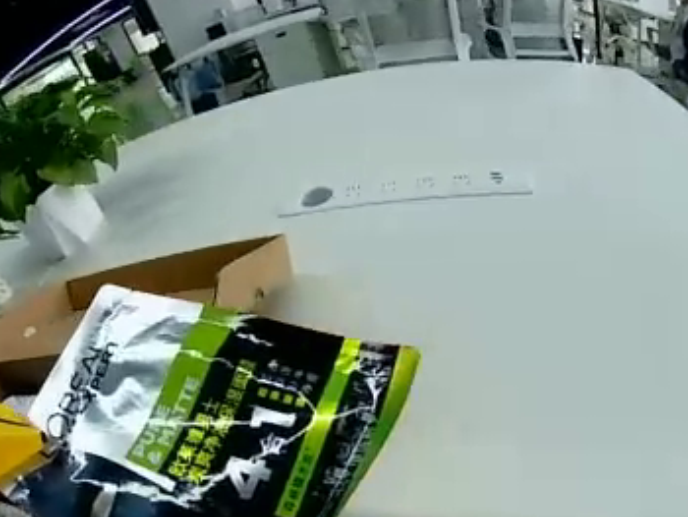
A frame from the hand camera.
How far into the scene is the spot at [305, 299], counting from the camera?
I'd say 36.4 centimetres.
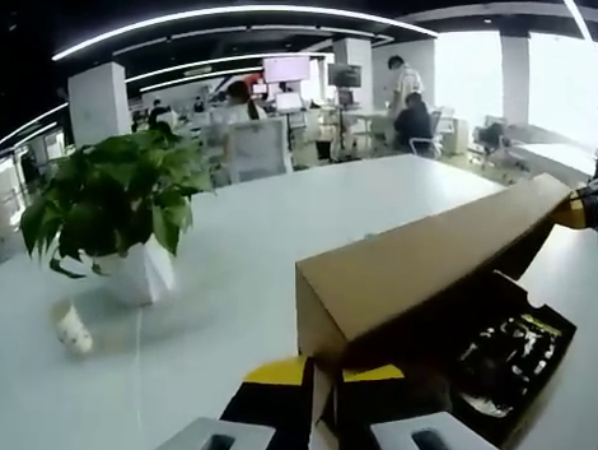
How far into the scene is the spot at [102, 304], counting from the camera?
I'd say 43.3 centimetres.
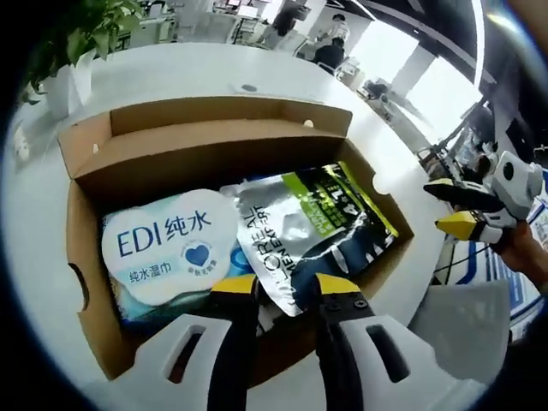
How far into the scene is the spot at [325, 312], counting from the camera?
I'd say 7.0 centimetres.
